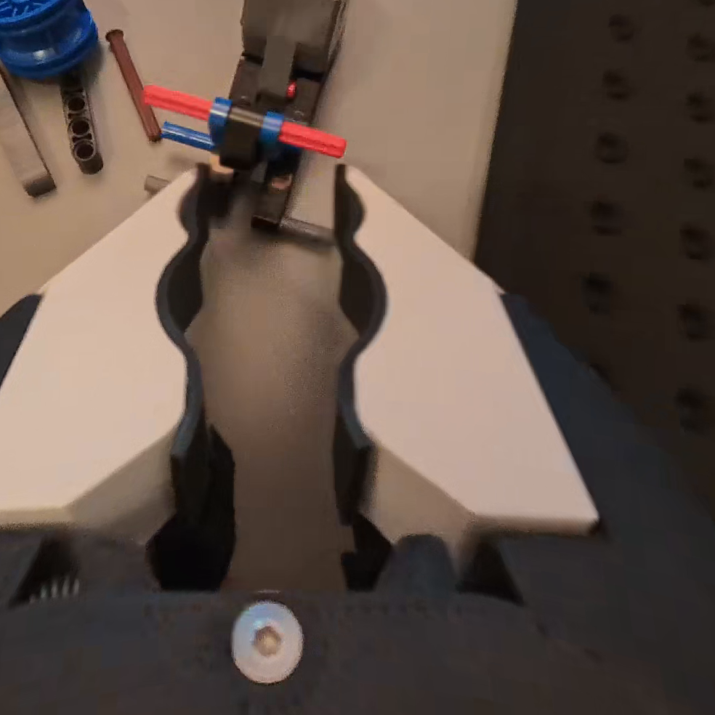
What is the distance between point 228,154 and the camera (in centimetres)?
12.2

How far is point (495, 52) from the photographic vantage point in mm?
185

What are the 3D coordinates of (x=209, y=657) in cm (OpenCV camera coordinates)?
(-1.3, 2.3, 5.3)

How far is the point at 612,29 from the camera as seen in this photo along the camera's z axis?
171mm

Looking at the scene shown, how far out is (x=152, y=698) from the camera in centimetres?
5.1

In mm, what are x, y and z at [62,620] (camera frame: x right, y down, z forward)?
(-26, 22, 53)

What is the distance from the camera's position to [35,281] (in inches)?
5.78

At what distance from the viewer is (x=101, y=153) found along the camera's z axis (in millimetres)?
155

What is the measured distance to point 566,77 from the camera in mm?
167

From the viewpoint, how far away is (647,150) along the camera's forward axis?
0.543ft

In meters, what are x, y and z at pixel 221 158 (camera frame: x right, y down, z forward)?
(-0.031, -0.046, 0.123)

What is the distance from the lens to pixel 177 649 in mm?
53
